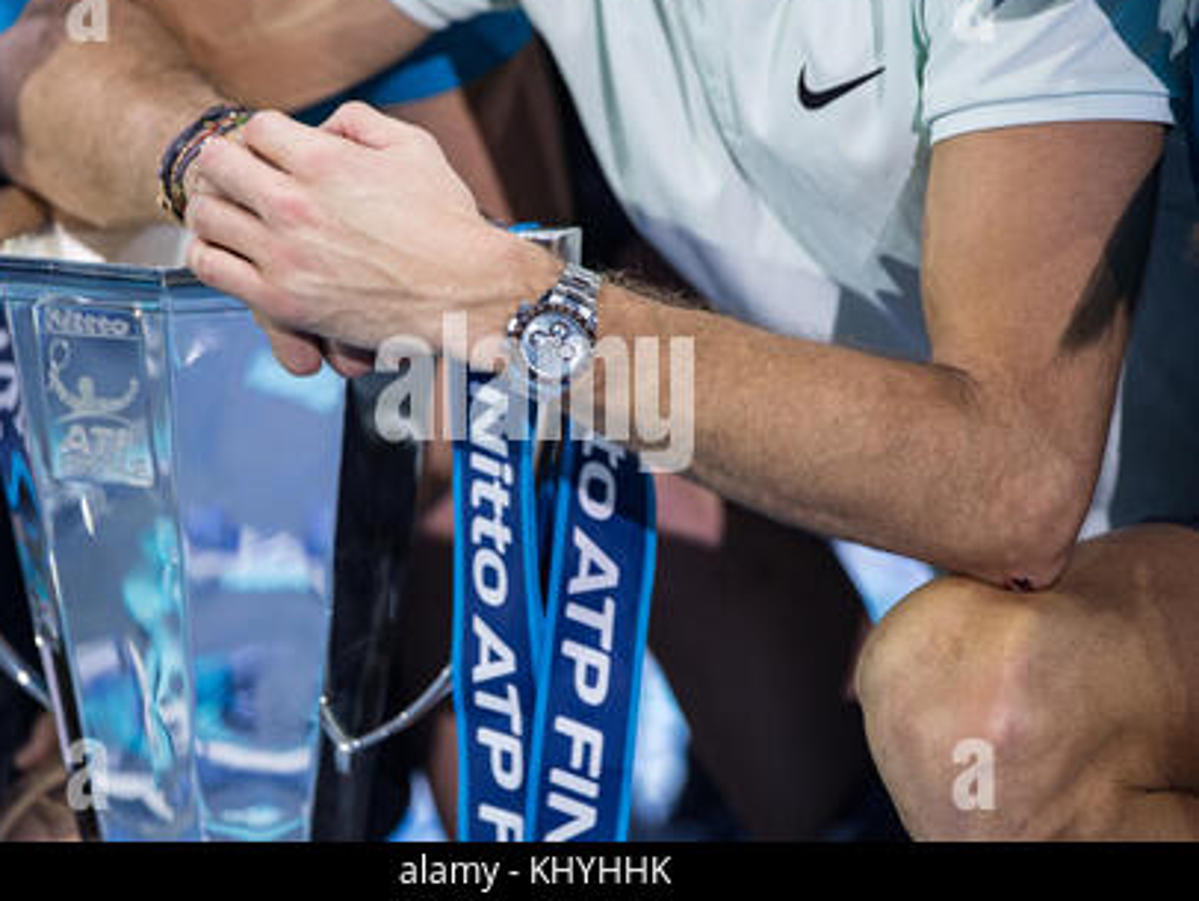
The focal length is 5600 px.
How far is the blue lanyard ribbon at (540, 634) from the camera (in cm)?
282.5
